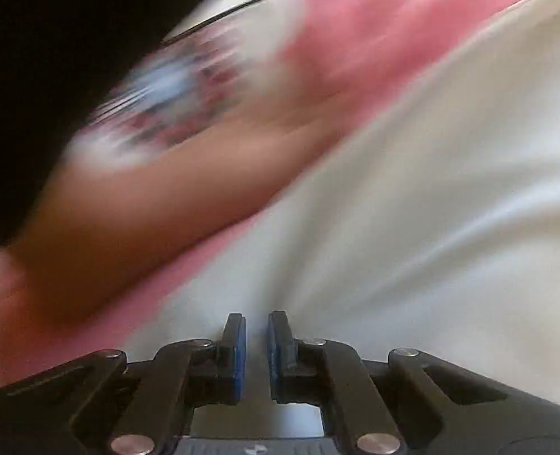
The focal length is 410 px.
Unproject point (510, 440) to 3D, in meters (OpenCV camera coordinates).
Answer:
(0.037, 0.034, 0.053)

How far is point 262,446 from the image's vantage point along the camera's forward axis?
0.057m

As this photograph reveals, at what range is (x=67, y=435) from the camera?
0.175ft

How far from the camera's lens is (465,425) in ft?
0.192

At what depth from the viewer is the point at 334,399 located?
72 millimetres

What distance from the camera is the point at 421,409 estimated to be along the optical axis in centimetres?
6.9

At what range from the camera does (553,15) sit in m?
0.174

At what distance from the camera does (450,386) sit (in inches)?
2.97

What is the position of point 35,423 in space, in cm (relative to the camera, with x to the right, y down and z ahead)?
(-3.9, 3.2, 5.5)

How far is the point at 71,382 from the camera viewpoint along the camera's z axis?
73 mm

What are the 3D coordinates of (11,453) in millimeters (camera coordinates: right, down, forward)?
(-39, 34, 46)

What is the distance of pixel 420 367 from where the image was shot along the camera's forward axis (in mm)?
80
